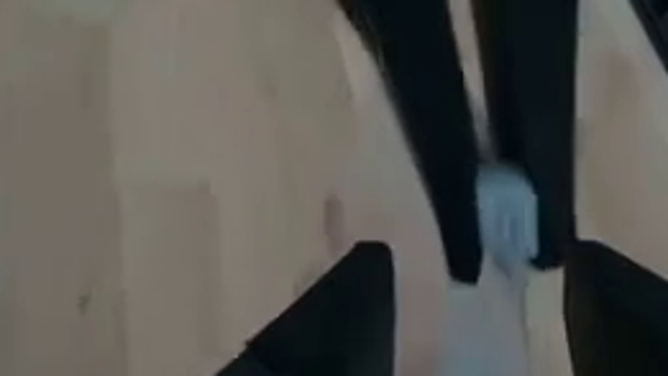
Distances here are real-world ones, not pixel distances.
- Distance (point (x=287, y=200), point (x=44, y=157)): 113mm
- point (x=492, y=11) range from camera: 123mm
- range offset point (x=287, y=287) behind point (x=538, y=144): 265mm
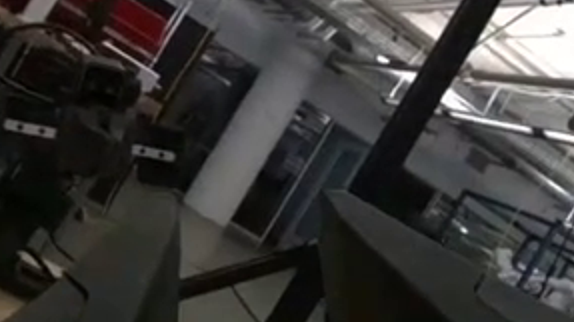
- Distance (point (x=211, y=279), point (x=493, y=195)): 4793mm
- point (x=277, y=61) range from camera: 5285mm
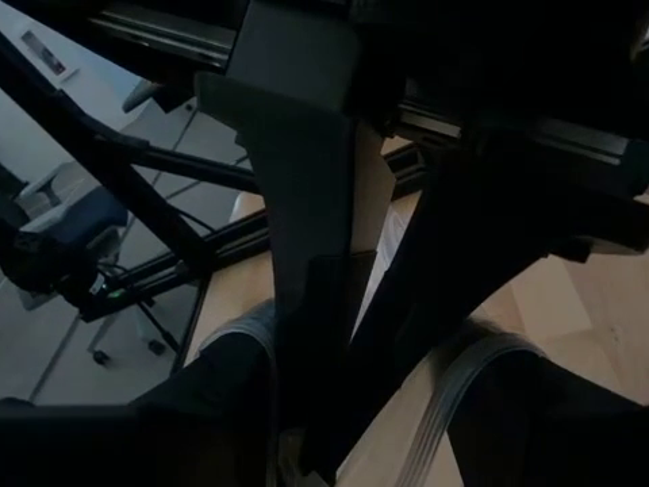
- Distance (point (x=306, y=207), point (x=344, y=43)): 27mm
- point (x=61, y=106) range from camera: 471mm
